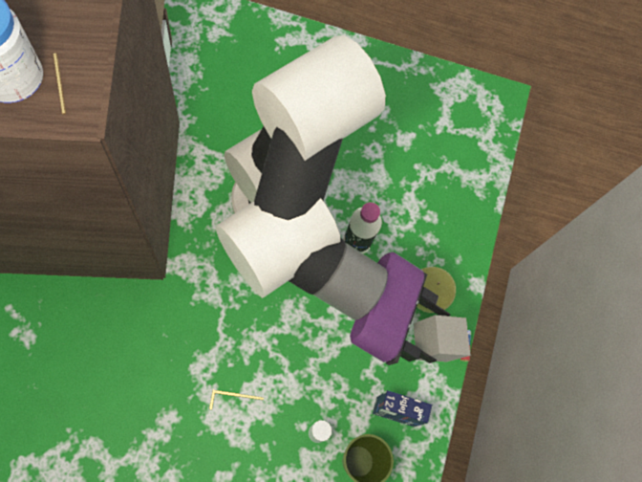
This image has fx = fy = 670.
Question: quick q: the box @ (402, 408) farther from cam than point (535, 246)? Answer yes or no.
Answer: no

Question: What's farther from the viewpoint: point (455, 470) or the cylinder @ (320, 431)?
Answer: point (455, 470)

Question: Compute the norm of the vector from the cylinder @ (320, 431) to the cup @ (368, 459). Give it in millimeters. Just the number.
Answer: 111

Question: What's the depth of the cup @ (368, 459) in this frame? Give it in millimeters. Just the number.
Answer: 1067

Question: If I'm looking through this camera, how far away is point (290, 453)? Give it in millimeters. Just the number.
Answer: 1062

